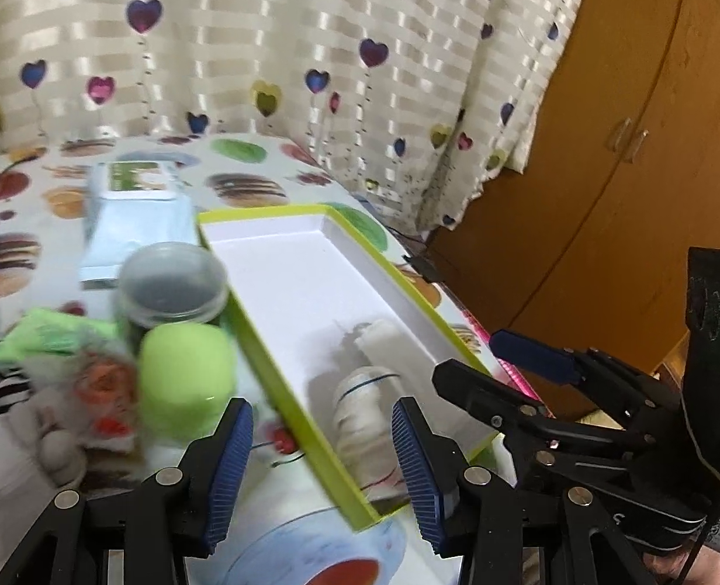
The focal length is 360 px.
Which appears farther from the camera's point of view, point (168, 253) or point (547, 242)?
point (547, 242)

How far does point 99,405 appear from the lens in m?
0.147

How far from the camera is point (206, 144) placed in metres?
0.503

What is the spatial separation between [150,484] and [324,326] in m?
0.227

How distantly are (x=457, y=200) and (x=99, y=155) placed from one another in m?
0.865

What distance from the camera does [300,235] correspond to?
37.8 cm

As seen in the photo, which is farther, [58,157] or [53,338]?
[58,157]

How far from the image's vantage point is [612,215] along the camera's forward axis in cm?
72.1

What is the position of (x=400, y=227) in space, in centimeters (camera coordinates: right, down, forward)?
(11.4, -18.1, 99.7)

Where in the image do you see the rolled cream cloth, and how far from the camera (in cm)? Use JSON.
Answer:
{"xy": [359, 414], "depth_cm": 18.9}

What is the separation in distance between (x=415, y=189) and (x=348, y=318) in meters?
0.743

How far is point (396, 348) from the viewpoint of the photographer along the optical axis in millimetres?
290

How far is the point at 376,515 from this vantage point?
15.5 centimetres

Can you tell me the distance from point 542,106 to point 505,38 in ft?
0.712

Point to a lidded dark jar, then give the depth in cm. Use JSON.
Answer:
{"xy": [173, 284], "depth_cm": 18.9}

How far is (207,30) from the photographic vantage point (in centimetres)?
42.5

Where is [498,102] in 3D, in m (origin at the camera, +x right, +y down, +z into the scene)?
(0.359, -0.478, 0.772)

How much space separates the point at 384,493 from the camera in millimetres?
161

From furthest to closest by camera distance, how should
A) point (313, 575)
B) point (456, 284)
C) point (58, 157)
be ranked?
point (456, 284) > point (58, 157) > point (313, 575)

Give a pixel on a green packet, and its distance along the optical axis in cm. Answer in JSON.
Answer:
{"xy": [52, 335], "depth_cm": 16.0}

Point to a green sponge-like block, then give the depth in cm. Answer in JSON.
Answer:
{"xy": [187, 377], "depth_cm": 14.7}
